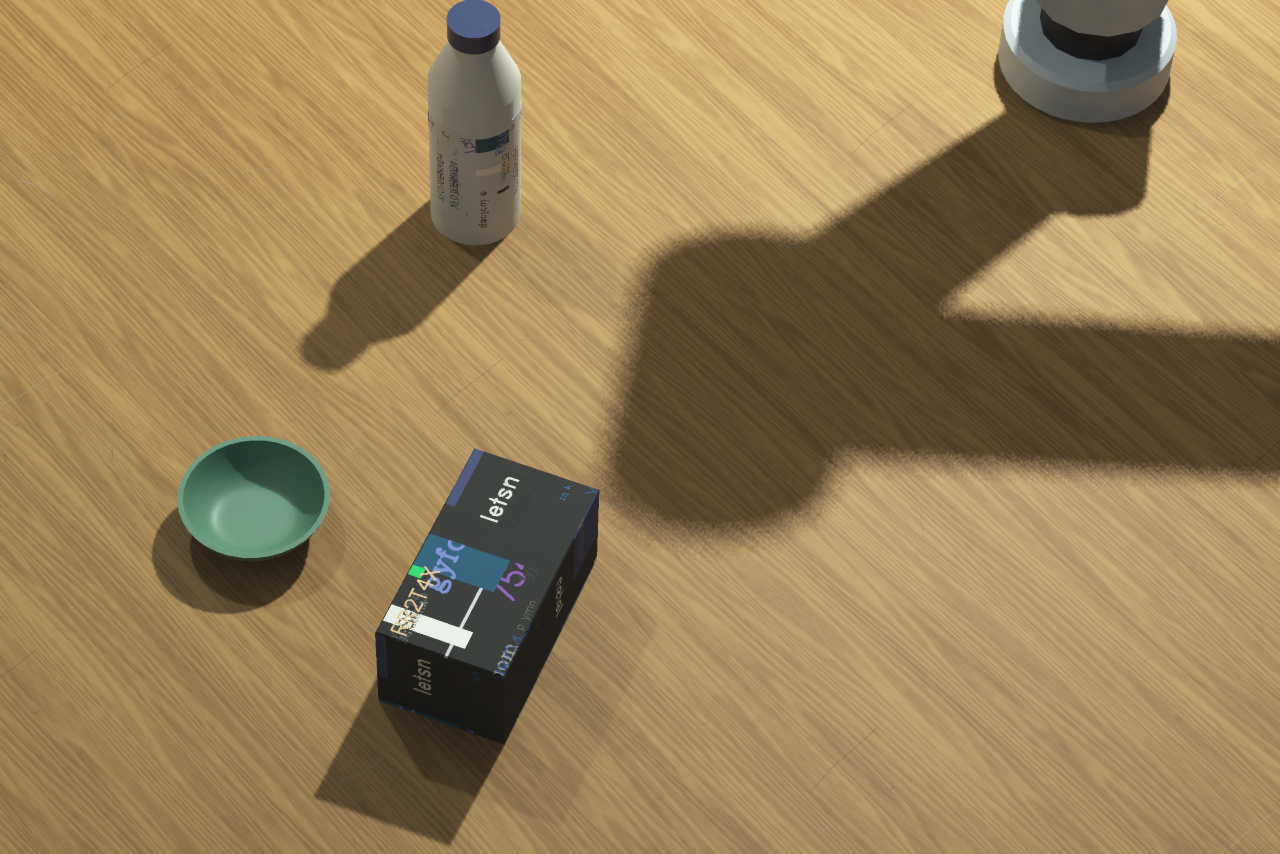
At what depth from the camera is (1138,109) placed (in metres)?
2.167

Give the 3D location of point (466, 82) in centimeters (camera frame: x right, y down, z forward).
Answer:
(-9.7, -19.2, 199.6)

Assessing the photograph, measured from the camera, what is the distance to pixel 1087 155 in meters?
2.152

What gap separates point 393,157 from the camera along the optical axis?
2.135 m

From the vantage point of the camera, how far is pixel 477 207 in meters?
2.068

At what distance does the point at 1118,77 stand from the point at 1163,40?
4.3 cm

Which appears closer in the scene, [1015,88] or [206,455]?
[206,455]

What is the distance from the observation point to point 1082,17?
2.108m

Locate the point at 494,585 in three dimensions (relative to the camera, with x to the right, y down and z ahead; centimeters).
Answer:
(-7.6, 8.3, 186.7)

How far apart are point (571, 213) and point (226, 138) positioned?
21.4 cm

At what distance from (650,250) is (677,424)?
5.10 inches

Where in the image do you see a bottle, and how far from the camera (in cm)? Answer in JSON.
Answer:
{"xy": [474, 129], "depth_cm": 201.6}

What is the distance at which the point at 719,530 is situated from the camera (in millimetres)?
1973

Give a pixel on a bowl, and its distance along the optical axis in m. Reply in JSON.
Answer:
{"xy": [253, 498], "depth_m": 1.972}

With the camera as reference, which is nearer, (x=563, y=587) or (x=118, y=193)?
(x=563, y=587)

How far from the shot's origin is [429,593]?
1863mm

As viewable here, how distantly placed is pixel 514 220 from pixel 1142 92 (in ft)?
1.277

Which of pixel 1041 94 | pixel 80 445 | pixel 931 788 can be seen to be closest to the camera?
pixel 931 788

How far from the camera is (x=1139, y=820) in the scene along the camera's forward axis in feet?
6.123
